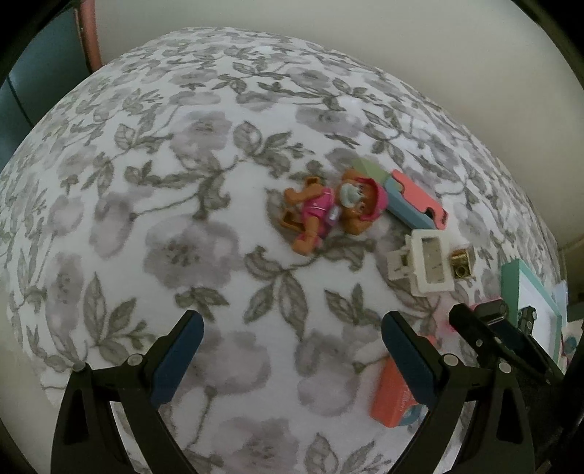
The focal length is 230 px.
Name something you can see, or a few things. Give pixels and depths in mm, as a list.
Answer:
- white clip (425, 264): 151 mm

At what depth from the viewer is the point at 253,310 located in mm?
140

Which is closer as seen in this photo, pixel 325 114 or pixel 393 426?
pixel 393 426

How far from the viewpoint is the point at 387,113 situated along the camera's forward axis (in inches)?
9.66

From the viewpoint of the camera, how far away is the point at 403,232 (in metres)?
0.18

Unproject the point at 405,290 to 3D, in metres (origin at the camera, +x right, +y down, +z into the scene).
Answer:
(0.092, 0.032, 0.162)

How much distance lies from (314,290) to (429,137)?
280mm

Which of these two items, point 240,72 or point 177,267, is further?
point 240,72

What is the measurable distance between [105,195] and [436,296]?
31.1 cm

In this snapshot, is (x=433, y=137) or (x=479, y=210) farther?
(x=433, y=137)

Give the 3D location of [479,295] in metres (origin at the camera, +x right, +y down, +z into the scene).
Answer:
(0.201, 0.048, 0.174)

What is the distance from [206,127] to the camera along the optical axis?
0.615ft

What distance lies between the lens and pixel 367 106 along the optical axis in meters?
0.24

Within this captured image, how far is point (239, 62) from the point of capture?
0.25 metres

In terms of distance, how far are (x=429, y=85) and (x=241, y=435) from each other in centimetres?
60.0

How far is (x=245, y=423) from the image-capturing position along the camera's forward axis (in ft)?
0.37

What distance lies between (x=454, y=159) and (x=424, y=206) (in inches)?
6.26

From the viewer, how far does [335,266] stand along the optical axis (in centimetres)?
15.9
